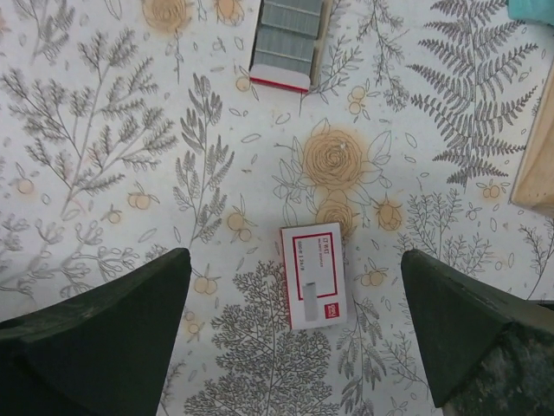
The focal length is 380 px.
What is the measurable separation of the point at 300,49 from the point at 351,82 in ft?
0.132

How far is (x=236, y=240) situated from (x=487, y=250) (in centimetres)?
18.5

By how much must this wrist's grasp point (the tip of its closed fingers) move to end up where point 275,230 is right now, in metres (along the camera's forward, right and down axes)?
(0.104, -0.008, -0.005)

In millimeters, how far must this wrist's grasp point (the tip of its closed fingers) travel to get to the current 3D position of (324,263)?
101

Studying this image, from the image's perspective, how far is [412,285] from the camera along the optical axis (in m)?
0.134

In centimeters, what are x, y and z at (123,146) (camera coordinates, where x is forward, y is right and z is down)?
(23.9, -9.6, -3.8)

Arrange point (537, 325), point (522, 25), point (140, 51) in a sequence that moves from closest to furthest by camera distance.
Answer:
point (537, 325)
point (140, 51)
point (522, 25)

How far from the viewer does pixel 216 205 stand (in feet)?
0.813

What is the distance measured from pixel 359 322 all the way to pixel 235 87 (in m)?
0.182

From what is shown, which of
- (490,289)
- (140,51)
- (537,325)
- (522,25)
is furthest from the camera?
(522,25)

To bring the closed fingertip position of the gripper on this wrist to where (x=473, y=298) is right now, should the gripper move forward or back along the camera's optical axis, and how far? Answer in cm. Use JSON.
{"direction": "back", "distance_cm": 5.9}

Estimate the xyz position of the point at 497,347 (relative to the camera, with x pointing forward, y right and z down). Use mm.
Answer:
(76, 47, 30)

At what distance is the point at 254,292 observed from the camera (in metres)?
0.254

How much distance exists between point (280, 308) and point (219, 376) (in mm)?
62

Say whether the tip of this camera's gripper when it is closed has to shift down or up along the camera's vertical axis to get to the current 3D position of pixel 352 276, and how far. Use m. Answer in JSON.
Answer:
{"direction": "down", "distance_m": 0.028}

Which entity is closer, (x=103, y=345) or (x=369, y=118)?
(x=103, y=345)

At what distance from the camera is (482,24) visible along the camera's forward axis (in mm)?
256

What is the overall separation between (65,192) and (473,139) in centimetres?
27.7

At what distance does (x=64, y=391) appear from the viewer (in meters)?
0.073

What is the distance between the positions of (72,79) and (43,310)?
0.627ft

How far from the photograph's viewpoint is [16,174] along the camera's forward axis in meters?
0.235

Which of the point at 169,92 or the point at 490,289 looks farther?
the point at 169,92

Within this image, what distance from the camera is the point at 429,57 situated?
25.4 cm

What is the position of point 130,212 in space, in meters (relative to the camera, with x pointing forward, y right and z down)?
(0.243, -0.093, 0.003)

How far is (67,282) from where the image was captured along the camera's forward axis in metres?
0.242

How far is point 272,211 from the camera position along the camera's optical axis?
0.252 meters

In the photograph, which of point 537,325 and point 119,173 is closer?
point 537,325
